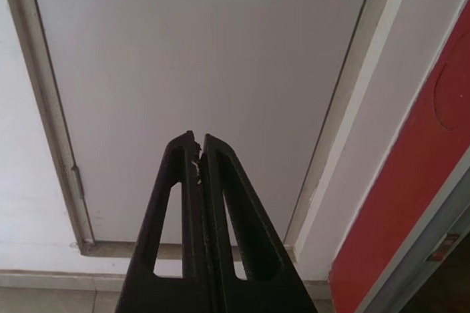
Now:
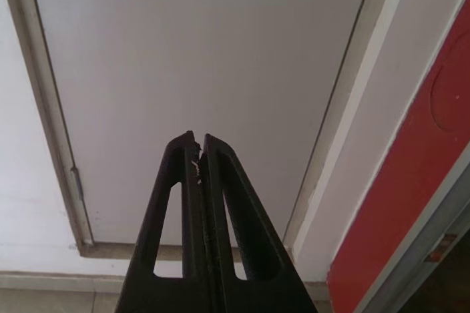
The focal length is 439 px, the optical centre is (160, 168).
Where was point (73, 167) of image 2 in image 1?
[74, 167]
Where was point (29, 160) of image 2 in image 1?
[30, 159]
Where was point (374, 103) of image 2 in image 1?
[376, 102]
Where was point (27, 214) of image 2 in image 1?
[27, 213]
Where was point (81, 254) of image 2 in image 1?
[82, 253]
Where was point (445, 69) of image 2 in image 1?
[448, 67]
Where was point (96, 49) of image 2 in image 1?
[96, 48]
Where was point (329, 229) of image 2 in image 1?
[330, 228]
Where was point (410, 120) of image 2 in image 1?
[412, 119]
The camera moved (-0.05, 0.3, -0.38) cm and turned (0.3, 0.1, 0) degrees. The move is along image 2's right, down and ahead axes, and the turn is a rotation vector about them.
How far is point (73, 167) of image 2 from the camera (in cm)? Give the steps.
In image 1: (74, 167)
Lens distortion: small
With the camera's turn undone = (74, 167) rotated by (-0.3, -0.1, 0) degrees = (73, 169)
Disparity in y = 169 - 167 = 2 px, too small to triangulate
Depth: about 97.0 cm
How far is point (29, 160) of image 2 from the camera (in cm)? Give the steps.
In image 1: (30, 159)
Lens distortion: small
With the camera's turn undone = (30, 159) rotated by (-0.3, -0.1, 0) degrees = (29, 161)
Disparity in y = 161 - 160 = 1 px, too small to triangulate
Depth: about 91.9 cm
